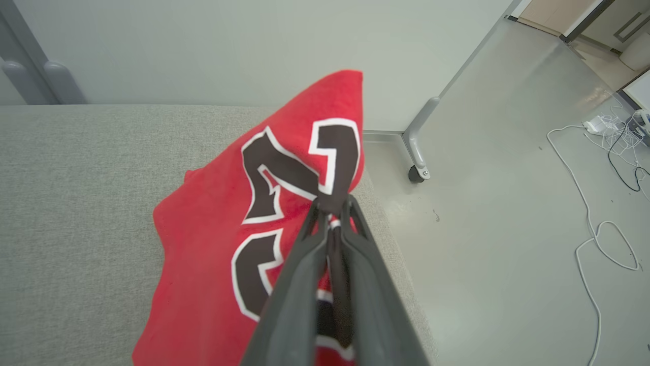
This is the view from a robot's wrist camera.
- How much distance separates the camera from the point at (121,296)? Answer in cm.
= 19.9
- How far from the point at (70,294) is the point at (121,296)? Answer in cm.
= 3.6
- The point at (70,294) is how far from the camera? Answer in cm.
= 18.8
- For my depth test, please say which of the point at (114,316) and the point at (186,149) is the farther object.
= point at (186,149)
